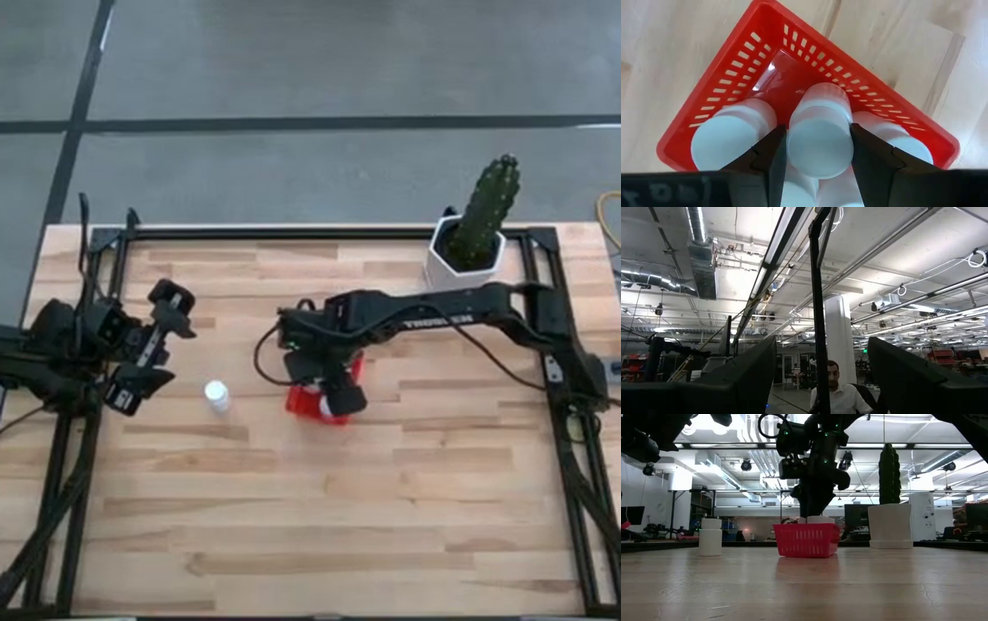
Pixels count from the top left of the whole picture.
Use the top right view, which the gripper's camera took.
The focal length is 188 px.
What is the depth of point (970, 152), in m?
0.172
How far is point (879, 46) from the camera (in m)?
0.155
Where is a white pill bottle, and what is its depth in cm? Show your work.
Pixel: (818, 135)
Edges: (787, 131), (849, 131)
Size in pixels = 849 - 787 = 62 px
Physical size ~ 3.0 cm
Distance = focal length * physical size / size in pixels = 188 * 3.0 / 62 = 9.1 cm
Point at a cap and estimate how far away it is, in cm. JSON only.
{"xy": [792, 143], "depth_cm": 9.4}
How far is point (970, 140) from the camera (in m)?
0.171
